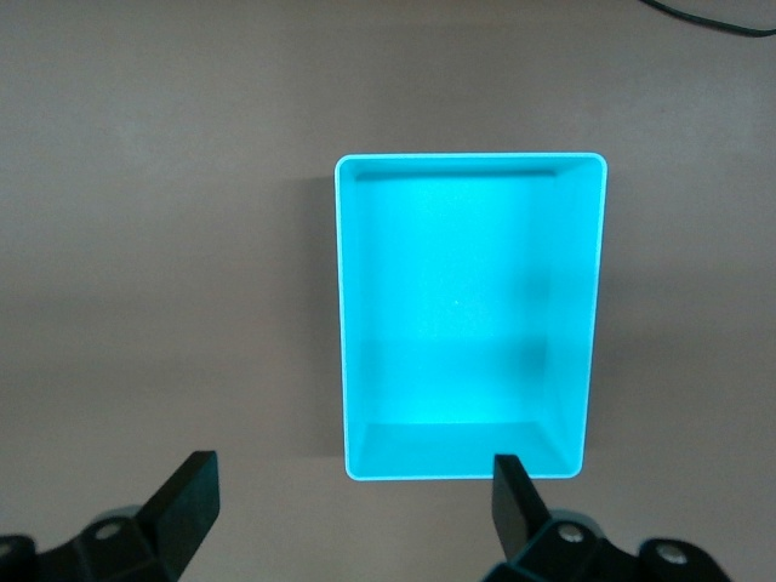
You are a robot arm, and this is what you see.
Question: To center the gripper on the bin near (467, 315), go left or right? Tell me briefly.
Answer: Right.

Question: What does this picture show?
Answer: A bright blue, empty rectangular bin sits on a plain grey-brown surface, with two black gripper fingers at the bottom and a bit of dark cable at the top right.

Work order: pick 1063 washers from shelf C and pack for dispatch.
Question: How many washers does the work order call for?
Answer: 1063 washers

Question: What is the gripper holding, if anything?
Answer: Nothing

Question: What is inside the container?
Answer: Nothing, it's empty

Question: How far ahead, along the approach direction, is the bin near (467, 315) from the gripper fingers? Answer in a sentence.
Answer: That'd be 34.6 cm.

